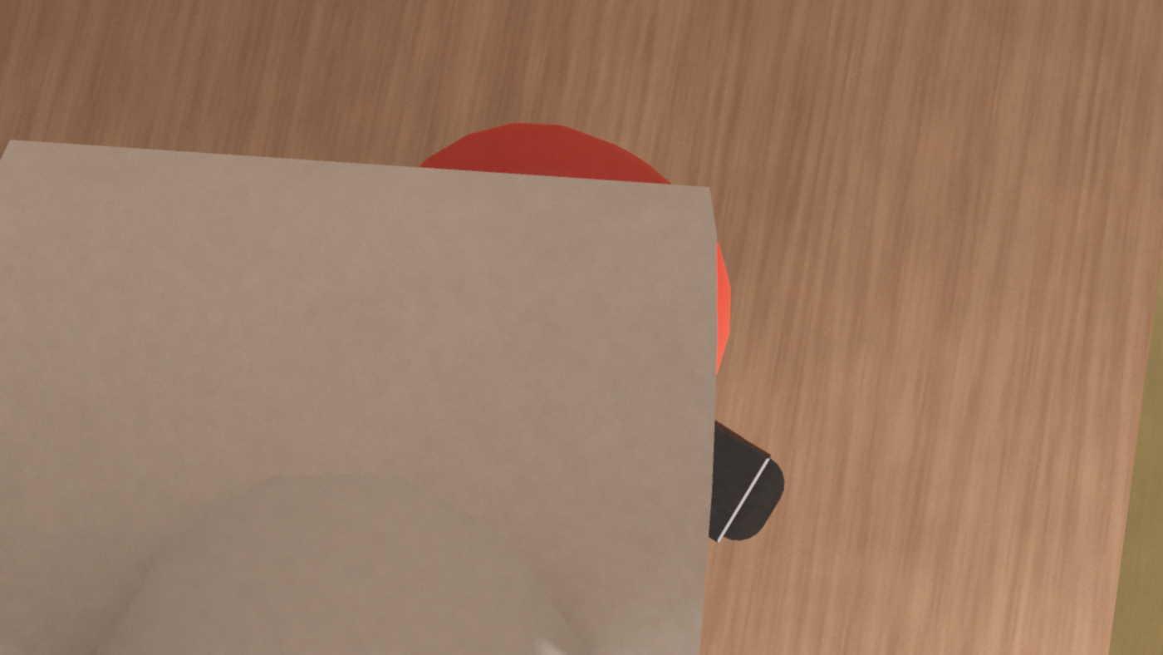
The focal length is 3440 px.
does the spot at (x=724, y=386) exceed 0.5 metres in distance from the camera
yes

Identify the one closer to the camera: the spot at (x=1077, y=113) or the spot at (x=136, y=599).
the spot at (x=136, y=599)

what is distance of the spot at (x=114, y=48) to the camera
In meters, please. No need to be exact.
1.10 metres

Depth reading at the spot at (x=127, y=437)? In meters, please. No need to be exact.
0.47 metres

